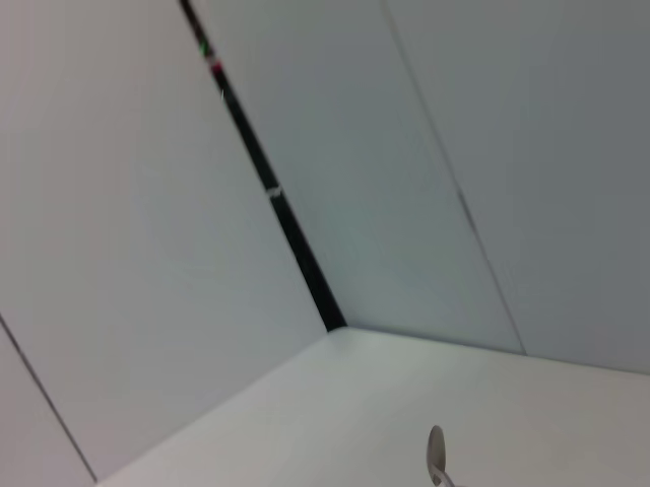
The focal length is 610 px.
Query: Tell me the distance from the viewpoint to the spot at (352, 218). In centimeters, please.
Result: 85.5 centimeters
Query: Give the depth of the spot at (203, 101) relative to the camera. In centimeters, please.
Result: 92.6 centimeters
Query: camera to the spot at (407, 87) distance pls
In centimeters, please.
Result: 64.1 centimeters
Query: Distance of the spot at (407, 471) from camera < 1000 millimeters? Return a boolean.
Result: true
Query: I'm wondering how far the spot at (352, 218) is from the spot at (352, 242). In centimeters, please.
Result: 4.7 centimeters
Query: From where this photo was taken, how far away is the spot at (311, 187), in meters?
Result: 0.911 meters
